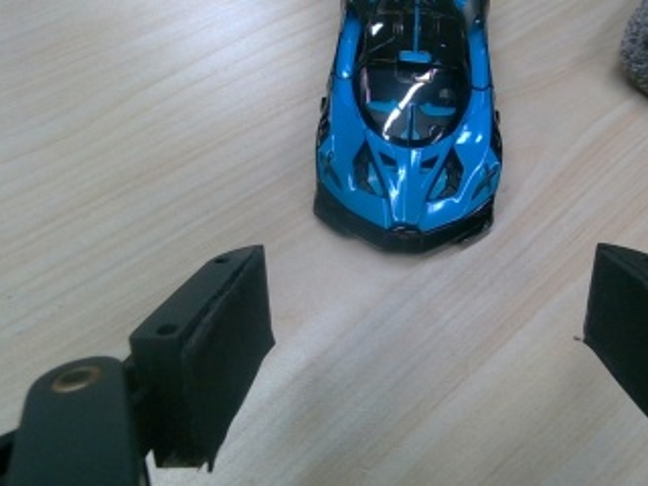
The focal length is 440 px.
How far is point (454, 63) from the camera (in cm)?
16.8
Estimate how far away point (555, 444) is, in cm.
13.8
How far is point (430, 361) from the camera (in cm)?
14.7
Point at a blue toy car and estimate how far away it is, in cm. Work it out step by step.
Location: (408, 136)
Endpoints: (318, 125), (497, 125)
Size in the image = 497 - 318 = 179 px
True size: about 6.5 cm
Distance = focal length * true size / size in the image = 440 * 6.5 / 179 = 16.0 cm
